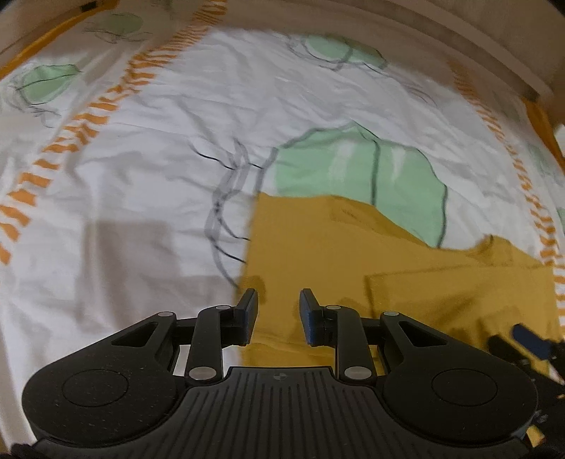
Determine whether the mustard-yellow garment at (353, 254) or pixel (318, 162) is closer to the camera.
Between the mustard-yellow garment at (353, 254) and pixel (318, 162), the one closer to the camera is the mustard-yellow garment at (353, 254).

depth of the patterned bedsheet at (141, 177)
The camera sees the patterned bedsheet at (141, 177) at a depth of 25.4 cm.

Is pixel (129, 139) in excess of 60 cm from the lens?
No.

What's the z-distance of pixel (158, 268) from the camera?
Seen from the camera, pixel (158, 268) lies at a depth of 20.5 cm.

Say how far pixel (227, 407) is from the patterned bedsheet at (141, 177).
The vector from pixel (227, 407) to the patterned bedsheet at (141, 177) has a length of 26.8 cm.

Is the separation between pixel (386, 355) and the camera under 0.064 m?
No.

